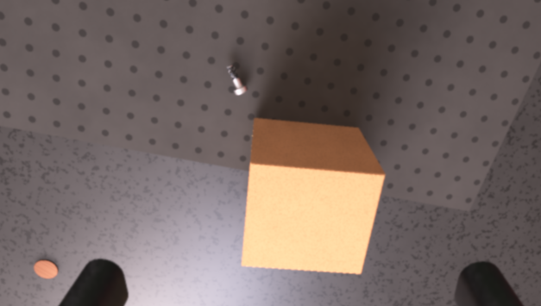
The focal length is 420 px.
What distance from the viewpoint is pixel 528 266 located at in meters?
0.425

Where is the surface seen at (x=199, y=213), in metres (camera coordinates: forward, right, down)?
(0.396, -0.067, 0.057)

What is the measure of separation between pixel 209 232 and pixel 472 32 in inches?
11.37

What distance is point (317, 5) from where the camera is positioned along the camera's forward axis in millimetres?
323

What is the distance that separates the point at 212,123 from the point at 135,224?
0.424ft

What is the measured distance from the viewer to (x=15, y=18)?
325 mm

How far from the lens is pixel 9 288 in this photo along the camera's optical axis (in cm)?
42.9

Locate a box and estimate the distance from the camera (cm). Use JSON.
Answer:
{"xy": [310, 196], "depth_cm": 28.3}

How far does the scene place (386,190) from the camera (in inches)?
15.23

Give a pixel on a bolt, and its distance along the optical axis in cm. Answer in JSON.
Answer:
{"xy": [236, 81], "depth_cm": 33.6}

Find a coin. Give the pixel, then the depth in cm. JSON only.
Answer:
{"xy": [46, 268], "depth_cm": 41.7}

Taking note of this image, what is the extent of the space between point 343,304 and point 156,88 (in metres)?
0.293

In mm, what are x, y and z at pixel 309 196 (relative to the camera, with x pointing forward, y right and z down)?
(283, 27, 30)

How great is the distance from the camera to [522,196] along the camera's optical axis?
39.2 cm

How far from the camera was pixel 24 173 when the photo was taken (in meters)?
0.378

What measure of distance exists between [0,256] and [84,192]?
0.118 metres

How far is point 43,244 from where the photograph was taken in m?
0.408
